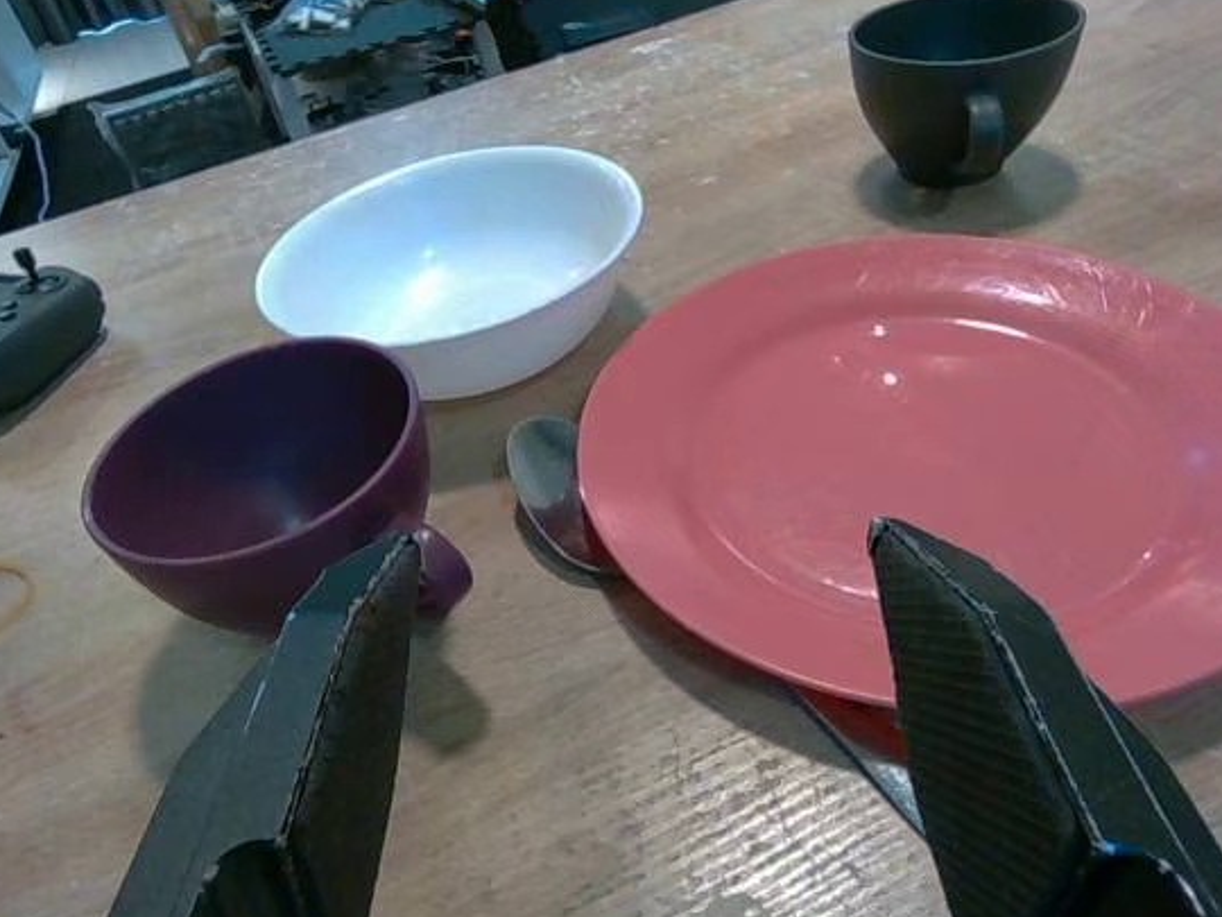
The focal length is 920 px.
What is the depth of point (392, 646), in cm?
9.5
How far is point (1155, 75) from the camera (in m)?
0.471
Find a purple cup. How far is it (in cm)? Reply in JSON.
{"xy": [256, 472], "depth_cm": 29.9}
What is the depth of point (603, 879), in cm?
21.2
